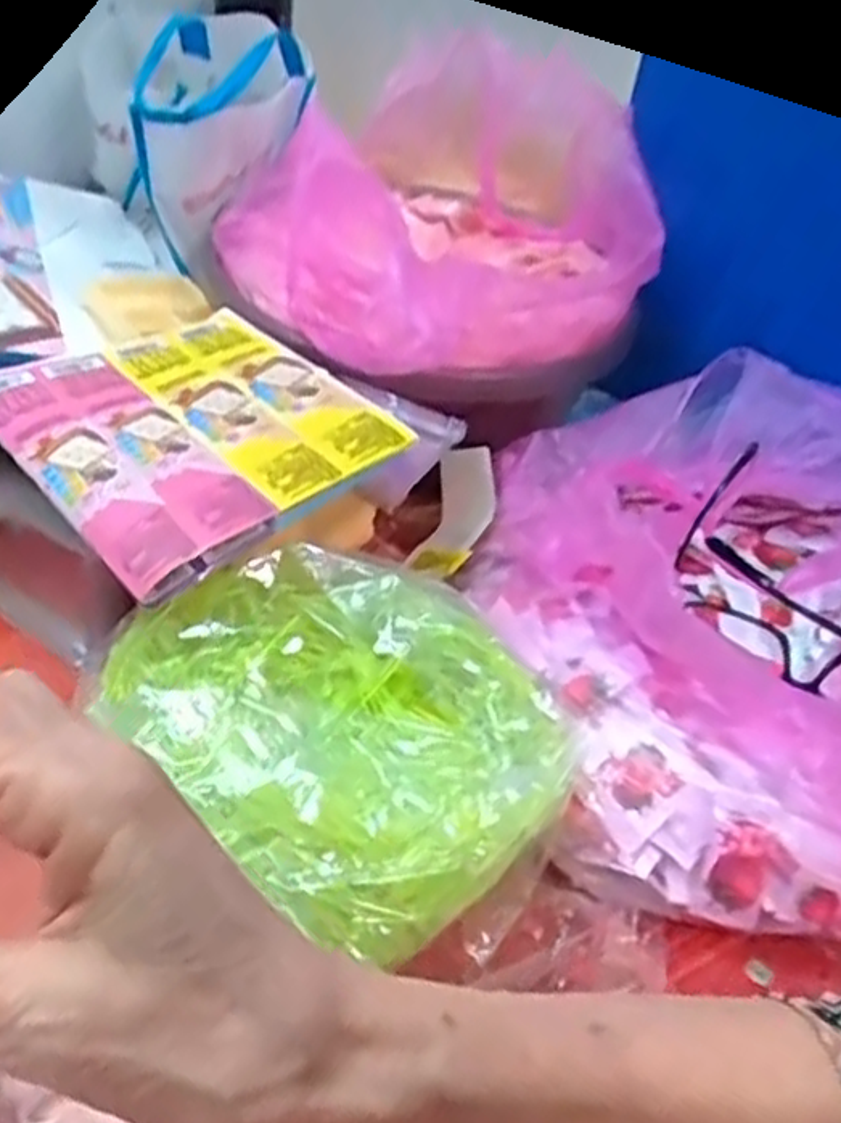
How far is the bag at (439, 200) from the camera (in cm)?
63.5
